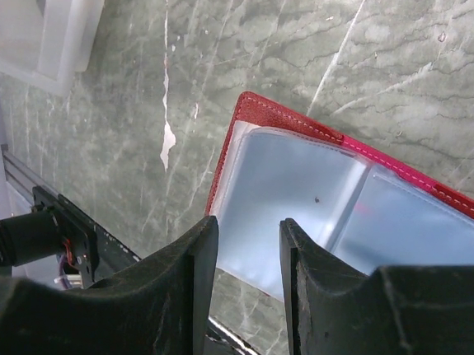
<question>would 10 cm of forward travel leave the gripper short of the red card holder at (255, 109)</question>
<answer>No</answer>
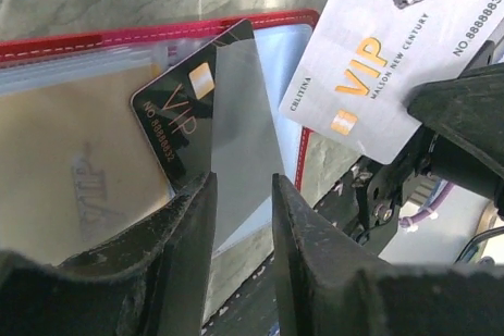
<question>would 2 cm of forward travel leave the gripper short of the white card at (412, 10)</question>
<answer>Yes</answer>
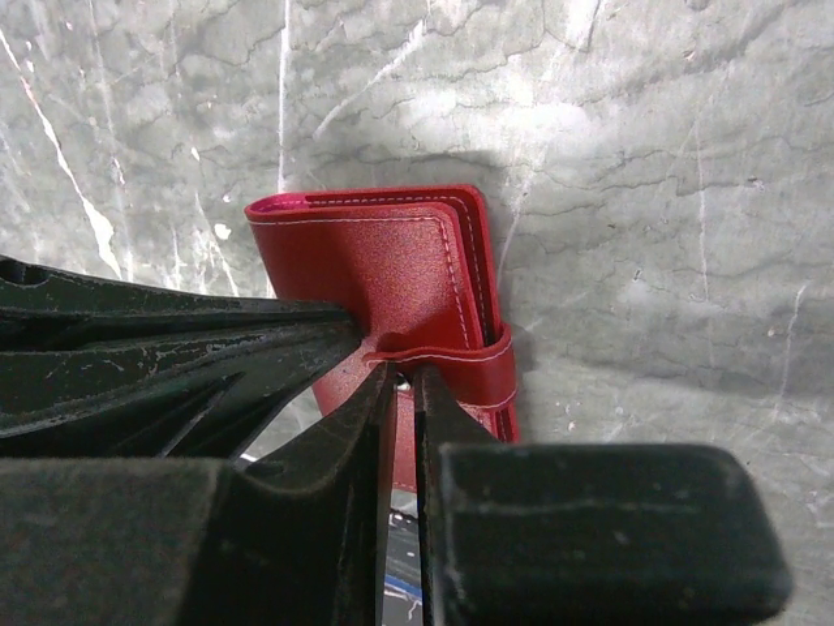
<question>would 3 cm of forward travel leave the gripper short of the grainy red card holder at (400, 257)</question>
<answer>No</answer>
